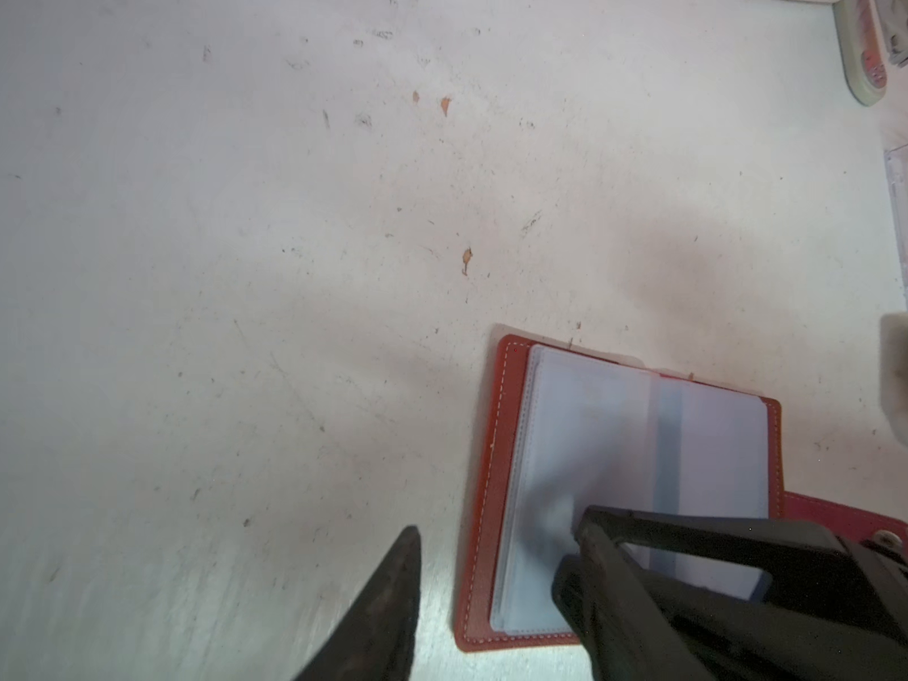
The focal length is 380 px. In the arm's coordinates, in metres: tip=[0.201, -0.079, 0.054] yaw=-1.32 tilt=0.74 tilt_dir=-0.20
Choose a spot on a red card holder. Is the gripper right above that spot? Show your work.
Red card holder: pixel (481, 557)
Going straight down, the gripper lands at: (448, 509)
Offset right in the image ≈ 0.013 m
Offset up in the image ≈ -0.017 m
Image right, in the arm's axes = (cos(yaw), sin(yaw)) = (cos(-1.32), sin(-1.32)) = (0.248, -0.969)
Image up, in the arm's axes = (-sin(yaw), cos(yaw)) = (0.969, 0.248)
Move = offset right · image right + offset up · image up = 0.013 · (0.248, -0.969) + (-0.017) · (0.969, 0.248) = (-0.013, -0.017) m
Target = tip + move = (0.201, -0.079) + (-0.013, -0.017) = (0.188, -0.096) m
Length of the move = √((-0.013)² + (-0.017)²) = 0.021 m
Lined up (within 0.02 m)? 0.021 ≥ 0.02, so no
